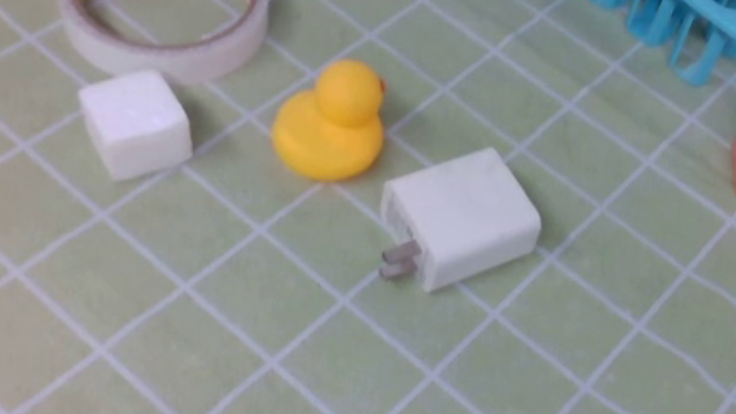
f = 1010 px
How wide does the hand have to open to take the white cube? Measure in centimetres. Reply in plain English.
3.8 cm
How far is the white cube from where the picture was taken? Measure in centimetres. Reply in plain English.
That's 41.5 cm.
